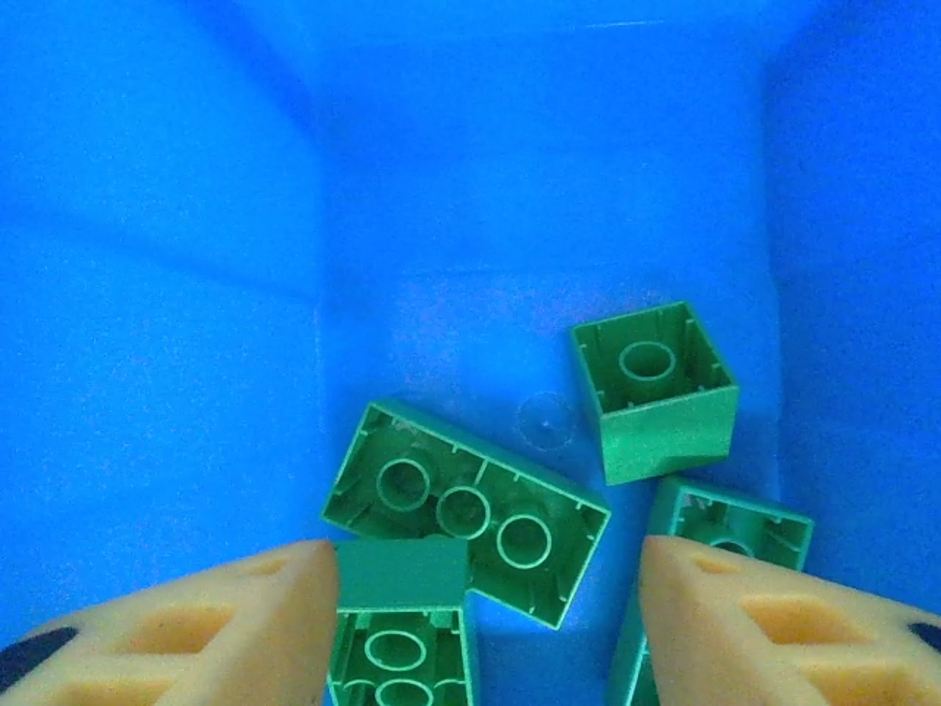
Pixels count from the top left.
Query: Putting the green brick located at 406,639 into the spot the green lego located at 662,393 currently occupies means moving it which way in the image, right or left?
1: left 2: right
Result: 2: right
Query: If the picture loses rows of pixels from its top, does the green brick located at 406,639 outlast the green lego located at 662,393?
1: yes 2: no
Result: 1: yes
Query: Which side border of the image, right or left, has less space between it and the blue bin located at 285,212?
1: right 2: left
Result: 2: left
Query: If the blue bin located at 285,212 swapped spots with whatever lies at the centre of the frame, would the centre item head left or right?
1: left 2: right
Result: 1: left
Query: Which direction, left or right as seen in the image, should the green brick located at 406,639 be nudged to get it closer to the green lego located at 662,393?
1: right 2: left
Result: 1: right
